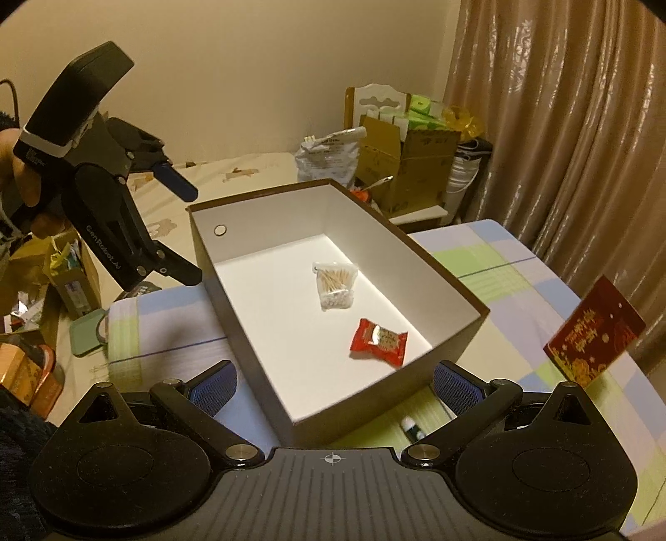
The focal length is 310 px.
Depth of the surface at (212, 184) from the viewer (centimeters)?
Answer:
The depth is 127.3 cm.
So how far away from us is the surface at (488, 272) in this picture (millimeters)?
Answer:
The depth is 529 mm.
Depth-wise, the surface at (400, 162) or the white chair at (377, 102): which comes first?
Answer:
The nearer one is the surface at (400, 162).
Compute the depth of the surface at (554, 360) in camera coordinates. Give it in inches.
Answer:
I'd estimate 15.0 in.
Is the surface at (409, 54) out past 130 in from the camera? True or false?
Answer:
false
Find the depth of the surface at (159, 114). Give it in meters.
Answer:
1.168 m from the camera.
